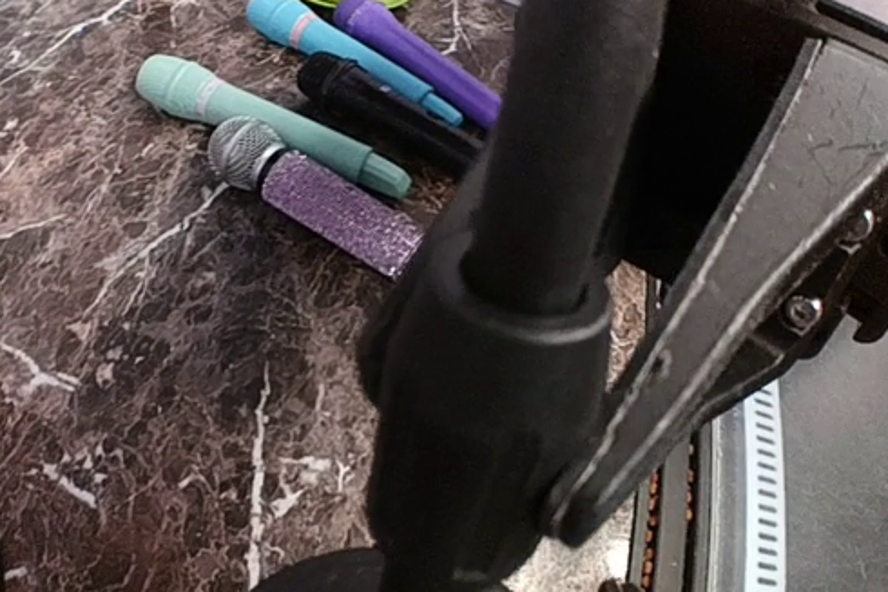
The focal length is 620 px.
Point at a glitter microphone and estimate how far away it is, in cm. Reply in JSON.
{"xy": [250, 156], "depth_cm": 40.1}
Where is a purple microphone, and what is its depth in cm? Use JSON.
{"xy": [366, 20], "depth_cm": 54.1}
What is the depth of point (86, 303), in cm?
35.1
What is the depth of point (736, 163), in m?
0.107
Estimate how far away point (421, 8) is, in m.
0.648
